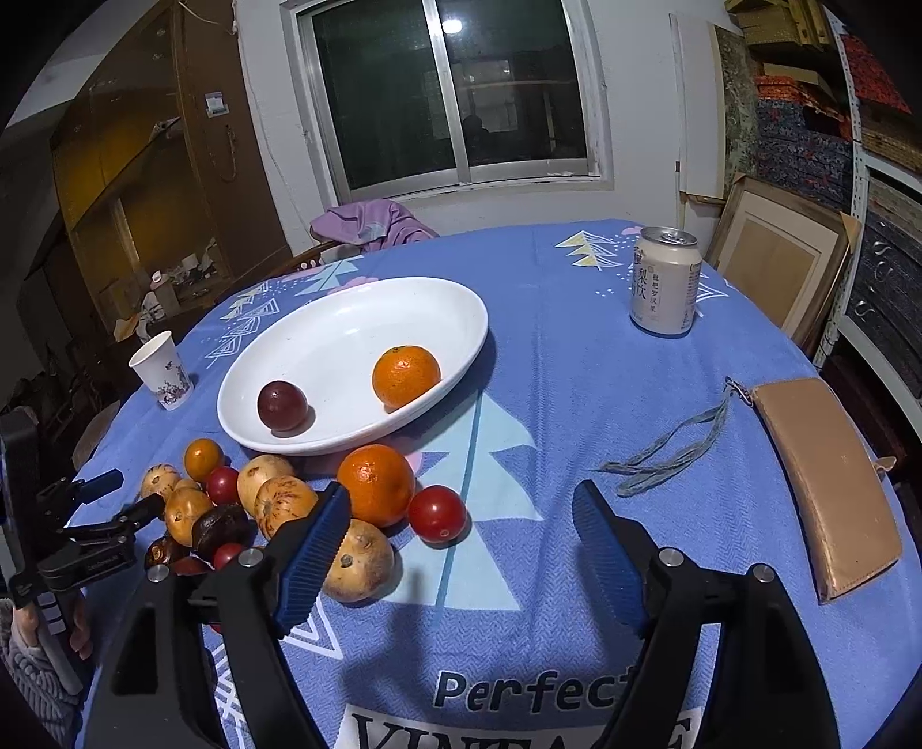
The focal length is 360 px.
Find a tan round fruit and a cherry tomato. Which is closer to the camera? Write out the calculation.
Tan round fruit: pixel (363, 565), depth ≈ 15.0 cm
Cherry tomato: pixel (437, 513), depth ≈ 17.1 cm
Comparison: 15.0 < 17.1
Answer: tan round fruit
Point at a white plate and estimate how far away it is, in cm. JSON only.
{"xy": [328, 347], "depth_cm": 35.6}
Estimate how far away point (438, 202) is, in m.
1.26
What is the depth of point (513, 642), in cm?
13.1
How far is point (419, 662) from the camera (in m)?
0.13
